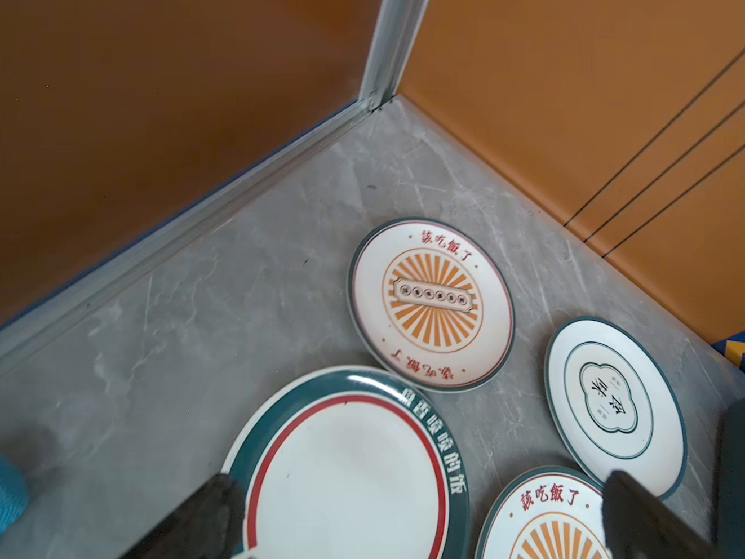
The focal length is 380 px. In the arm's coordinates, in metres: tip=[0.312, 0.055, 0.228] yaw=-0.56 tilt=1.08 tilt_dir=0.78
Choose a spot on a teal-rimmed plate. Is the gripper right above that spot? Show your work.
Teal-rimmed plate: pixel (350, 473)
Where the gripper would land: (291, 525)
Offset right in the picture ~ 0.038 m
Offset up in the picture ~ 0.032 m
Picture right, in the arm's axes = (cos(yaw), sin(yaw)) = (cos(-0.56), sin(-0.56)) = (0.847, -0.531)
Picture up, in the arm's axes = (-sin(yaw), cos(yaw)) = (0.531, 0.847)
Move = offset right * picture right + offset up * picture up = 0.038 * (0.847, -0.531) + 0.032 * (0.531, 0.847) = (0.049, 0.007) m
New position = tip + move = (0.312, 0.055) + (0.049, 0.007) = (0.361, 0.062) m
Length of the move = sqrt(0.049**2 + 0.007**2) = 0.049 m
Lined up (within 0.02 m)? 0.049 >= 0.02, so no
